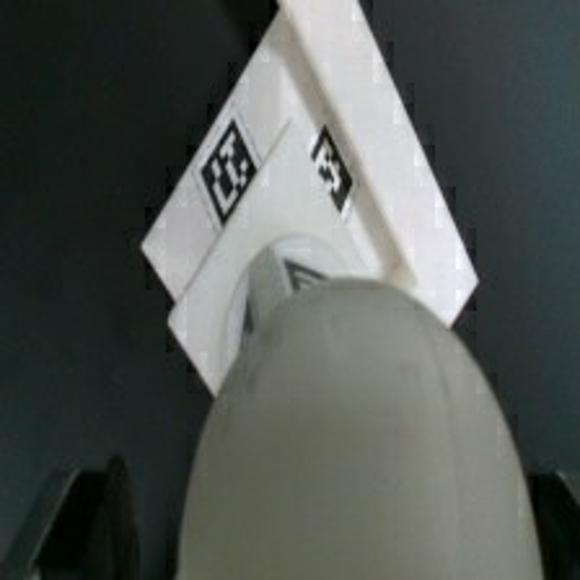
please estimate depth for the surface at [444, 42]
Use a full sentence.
The estimated depth of the surface at [444, 42] from the camera is 19.2 cm.
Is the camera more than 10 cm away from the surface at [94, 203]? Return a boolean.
true
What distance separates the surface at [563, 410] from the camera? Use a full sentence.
The depth of the surface at [563, 410] is 23.4 cm.
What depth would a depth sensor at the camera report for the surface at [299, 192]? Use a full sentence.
The camera sees the surface at [299, 192] at a depth of 13.6 cm.
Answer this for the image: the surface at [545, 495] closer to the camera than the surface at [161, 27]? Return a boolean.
true
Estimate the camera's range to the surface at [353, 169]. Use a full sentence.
Relative to the camera, the surface at [353, 169] sits at a depth of 18.7 cm.
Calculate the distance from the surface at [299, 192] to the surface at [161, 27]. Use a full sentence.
The distance from the surface at [299, 192] to the surface at [161, 27] is 8.7 cm.
